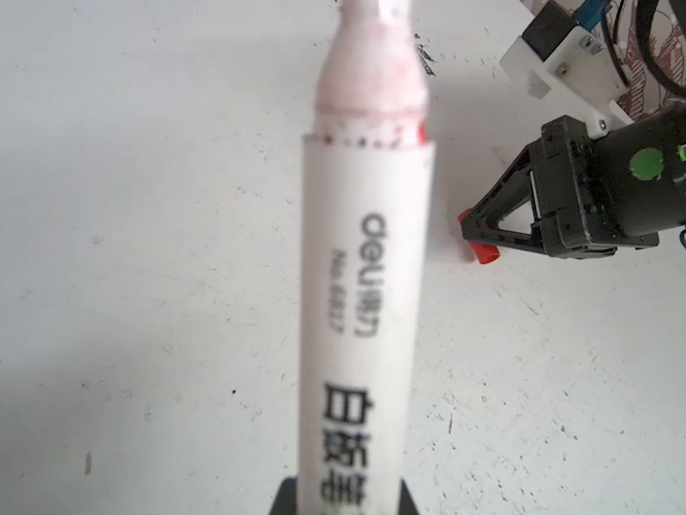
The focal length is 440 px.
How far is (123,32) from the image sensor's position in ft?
1.058

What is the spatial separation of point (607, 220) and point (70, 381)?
0.282 m

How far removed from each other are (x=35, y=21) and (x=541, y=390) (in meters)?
0.419

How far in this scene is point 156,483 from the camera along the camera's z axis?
0.650ft

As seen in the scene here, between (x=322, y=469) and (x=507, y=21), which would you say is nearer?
(x=322, y=469)

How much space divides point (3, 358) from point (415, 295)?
222 mm

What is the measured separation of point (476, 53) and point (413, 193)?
531 millimetres

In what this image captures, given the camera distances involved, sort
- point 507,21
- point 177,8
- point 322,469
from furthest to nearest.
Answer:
point 507,21, point 177,8, point 322,469

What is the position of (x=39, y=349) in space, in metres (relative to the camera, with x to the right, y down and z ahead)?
(-0.142, 0.040, 0.206)

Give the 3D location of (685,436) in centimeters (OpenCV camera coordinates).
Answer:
(25.4, 12.3, 33.2)

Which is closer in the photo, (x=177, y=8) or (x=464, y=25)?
(x=177, y=8)

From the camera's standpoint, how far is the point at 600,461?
0.292m

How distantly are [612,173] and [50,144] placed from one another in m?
0.319

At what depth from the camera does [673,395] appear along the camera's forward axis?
349 mm

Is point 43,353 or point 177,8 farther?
point 177,8

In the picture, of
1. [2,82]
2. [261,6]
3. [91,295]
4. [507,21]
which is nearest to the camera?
[91,295]

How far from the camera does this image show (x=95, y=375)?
0.209 metres

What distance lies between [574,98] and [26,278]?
0.336 meters

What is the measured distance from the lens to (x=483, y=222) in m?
0.312

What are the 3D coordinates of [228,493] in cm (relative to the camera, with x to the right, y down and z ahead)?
(-5.3, 10.2, 20.6)

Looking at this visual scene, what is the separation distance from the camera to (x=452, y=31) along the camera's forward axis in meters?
0.514

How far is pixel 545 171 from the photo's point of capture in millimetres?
247

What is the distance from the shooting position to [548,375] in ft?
1.021
